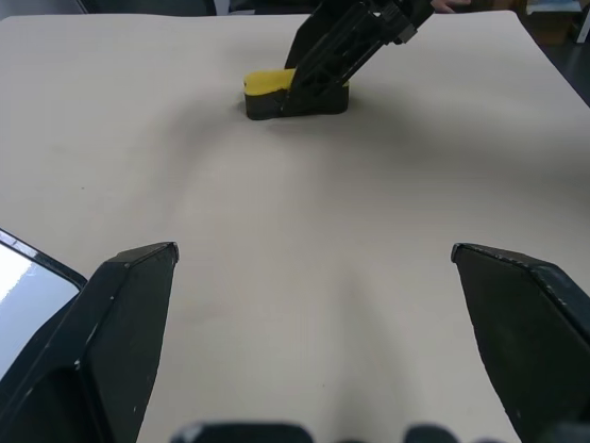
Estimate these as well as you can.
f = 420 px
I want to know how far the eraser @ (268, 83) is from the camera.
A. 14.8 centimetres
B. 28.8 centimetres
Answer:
B. 28.8 centimetres
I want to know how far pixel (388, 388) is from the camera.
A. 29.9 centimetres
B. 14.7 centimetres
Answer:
B. 14.7 centimetres
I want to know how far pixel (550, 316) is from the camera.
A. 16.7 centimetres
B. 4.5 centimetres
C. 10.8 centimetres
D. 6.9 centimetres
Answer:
D. 6.9 centimetres
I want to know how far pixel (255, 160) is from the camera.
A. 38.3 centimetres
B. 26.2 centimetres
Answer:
B. 26.2 centimetres
